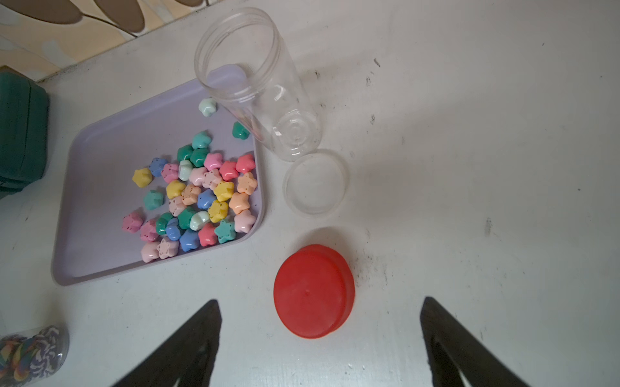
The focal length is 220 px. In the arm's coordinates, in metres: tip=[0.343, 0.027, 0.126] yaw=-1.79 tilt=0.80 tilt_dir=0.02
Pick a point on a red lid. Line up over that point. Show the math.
Red lid: at (313, 291)
Spot straight below the gripper: (342, 289)
Offset right in the picture ≈ -0.025 m
Offset up in the picture ≈ -0.003 m
Picture right, in the arm's axes = (cos(yaw), sin(yaw)) = (cos(-1.79), sin(-1.79)) = (-0.217, -0.976)
Picture up, in the arm's axes = (-sin(yaw), cos(yaw)) = (0.976, -0.217)
Move = offset right × picture right + offset up × picture up = -0.025 × (-0.217, -0.976) + (-0.003) × (0.976, -0.217) = (0.002, 0.025) m
Goal = tip + move = (0.343, 0.027) + (0.002, 0.025) = (0.345, 0.052) m
Distance to move = √(0.002² + 0.025²) = 0.025 m
Lined up to begin with (within 0.02 m)? 0.025 ≥ 0.02, so no
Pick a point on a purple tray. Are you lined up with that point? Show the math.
Purple tray: at (100, 174)
Spot straight below the gripper: (342, 289)
Offset right in the picture ≈ -0.360 m
Offset up in the picture ≈ 0.134 m
Picture right, in the arm's axes = (cos(yaw), sin(yaw)) = (cos(-1.79), sin(-1.79)) = (-0.217, -0.976)
Picture up, in the arm's axes = (-sin(yaw), cos(yaw)) = (0.976, -0.217)
Move = offset right × picture right + offset up × picture up = -0.360 × (-0.217, -0.976) + 0.134 × (0.976, -0.217) = (0.209, 0.322) m
Goal = tip + move = (0.343, 0.027) + (0.209, 0.322) = (0.552, 0.349) m
Distance to move = √(0.209² + 0.322²) = 0.384 m
Lined up (within 0.02 m)? 0.384 ≥ 0.02, so no
